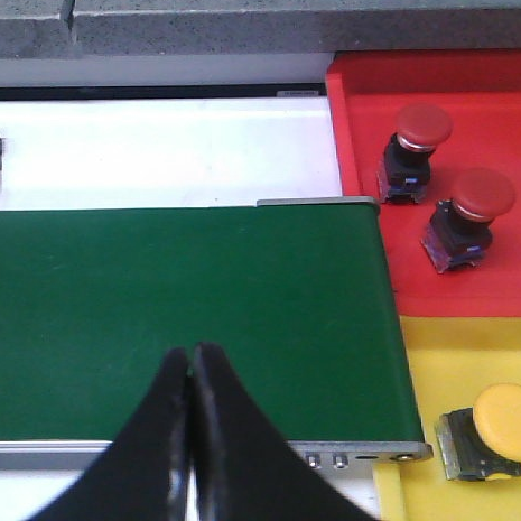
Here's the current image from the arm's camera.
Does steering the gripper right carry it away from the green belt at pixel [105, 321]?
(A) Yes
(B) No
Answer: (A)
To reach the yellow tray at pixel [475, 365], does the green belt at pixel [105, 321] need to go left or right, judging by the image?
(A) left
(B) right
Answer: (B)
